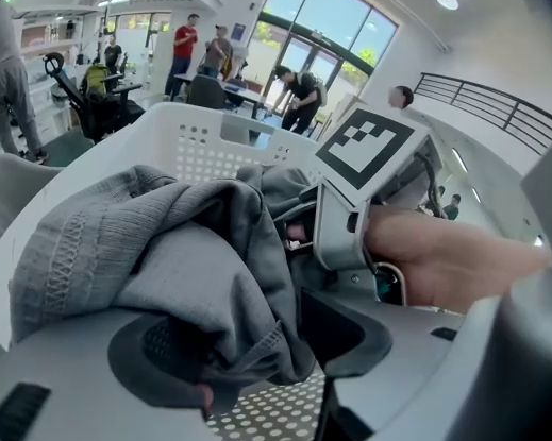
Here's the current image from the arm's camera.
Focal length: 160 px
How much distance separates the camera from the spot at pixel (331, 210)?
0.114m

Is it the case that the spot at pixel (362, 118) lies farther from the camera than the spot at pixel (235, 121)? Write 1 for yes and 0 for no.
0

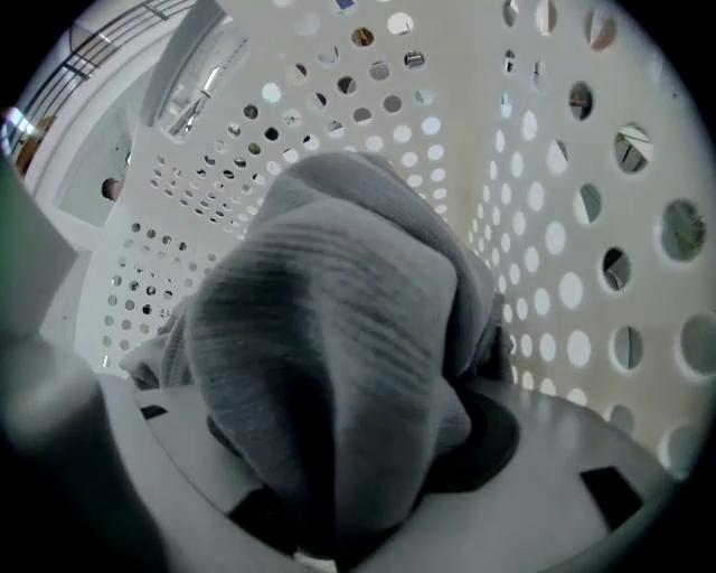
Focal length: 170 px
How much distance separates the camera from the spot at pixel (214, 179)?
0.085m

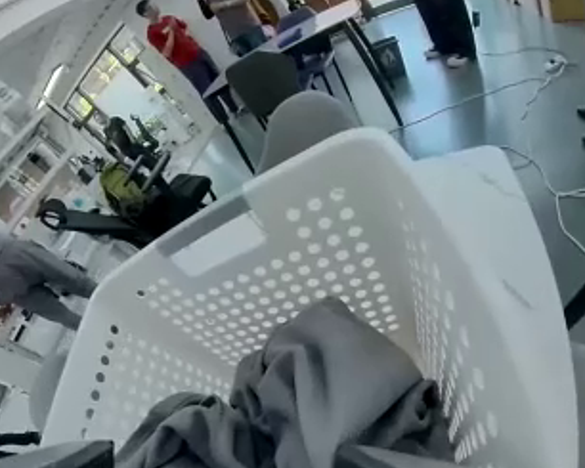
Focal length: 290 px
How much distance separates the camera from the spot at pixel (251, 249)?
0.211m

